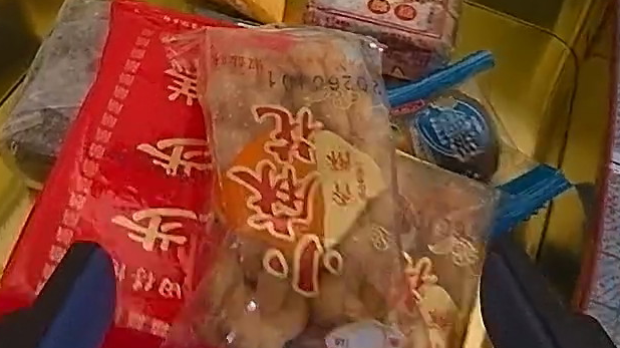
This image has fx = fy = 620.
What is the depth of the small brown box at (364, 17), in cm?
20.0
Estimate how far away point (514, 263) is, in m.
0.096
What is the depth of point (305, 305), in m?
0.111
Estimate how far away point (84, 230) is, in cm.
12.8
